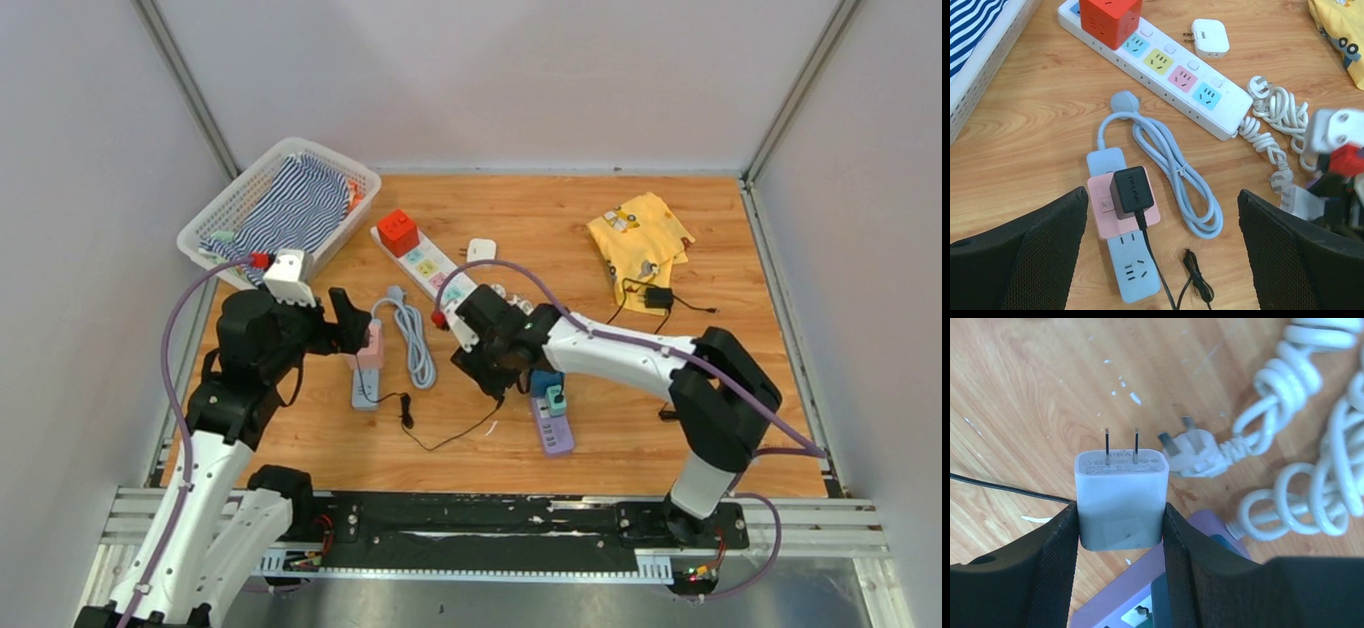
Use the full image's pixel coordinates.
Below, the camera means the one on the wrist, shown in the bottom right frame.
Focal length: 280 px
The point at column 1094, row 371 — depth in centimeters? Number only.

15.7

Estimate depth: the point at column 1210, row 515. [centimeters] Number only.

19.8

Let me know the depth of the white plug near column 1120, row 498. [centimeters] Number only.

12.0

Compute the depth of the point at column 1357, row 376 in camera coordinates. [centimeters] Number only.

16.2

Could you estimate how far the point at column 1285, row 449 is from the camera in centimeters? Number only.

18.9

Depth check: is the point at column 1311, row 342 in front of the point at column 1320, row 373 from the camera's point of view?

yes

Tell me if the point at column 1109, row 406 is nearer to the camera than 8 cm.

no

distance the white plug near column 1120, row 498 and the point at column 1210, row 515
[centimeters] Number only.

9.6

